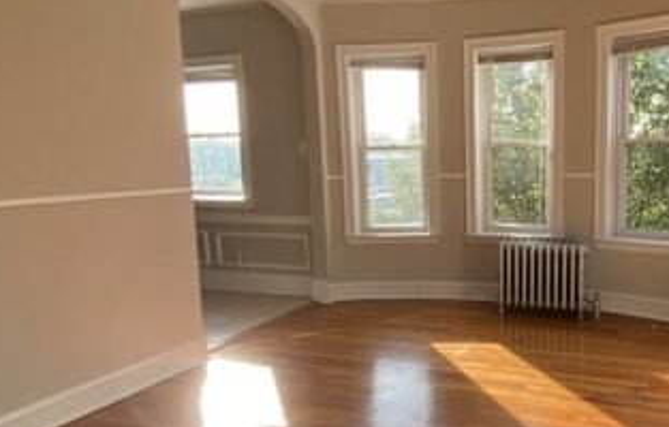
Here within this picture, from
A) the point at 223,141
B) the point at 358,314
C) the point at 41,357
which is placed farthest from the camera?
the point at 223,141

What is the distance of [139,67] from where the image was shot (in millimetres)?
3550

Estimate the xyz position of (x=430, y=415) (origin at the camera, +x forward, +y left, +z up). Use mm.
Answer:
(2786, -481, -981)

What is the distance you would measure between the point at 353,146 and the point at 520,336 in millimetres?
2196

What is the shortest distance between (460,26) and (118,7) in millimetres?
2458

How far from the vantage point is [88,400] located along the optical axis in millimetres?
3334

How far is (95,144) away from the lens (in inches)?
132

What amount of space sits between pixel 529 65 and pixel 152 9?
2.63 meters

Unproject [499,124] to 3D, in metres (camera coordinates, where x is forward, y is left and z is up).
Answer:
(4.63, -1.38, 0.74)

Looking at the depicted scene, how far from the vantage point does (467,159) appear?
15.4 feet

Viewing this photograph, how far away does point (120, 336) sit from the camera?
3.51 m

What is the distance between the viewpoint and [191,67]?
5.80m

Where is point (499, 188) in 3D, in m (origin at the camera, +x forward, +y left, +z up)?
(4.70, -1.39, 0.21)

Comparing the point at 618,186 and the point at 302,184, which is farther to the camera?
the point at 302,184

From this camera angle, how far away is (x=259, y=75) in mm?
5448

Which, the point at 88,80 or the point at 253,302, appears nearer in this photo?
the point at 88,80

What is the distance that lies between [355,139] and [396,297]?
4.65 feet

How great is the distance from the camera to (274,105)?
17.7 feet

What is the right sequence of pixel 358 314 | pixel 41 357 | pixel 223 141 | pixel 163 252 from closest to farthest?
pixel 41 357, pixel 163 252, pixel 358 314, pixel 223 141

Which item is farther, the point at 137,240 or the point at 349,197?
the point at 349,197

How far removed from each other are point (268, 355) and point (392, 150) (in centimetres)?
205

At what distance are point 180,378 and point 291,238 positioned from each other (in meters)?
2.01

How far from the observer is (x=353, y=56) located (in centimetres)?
498
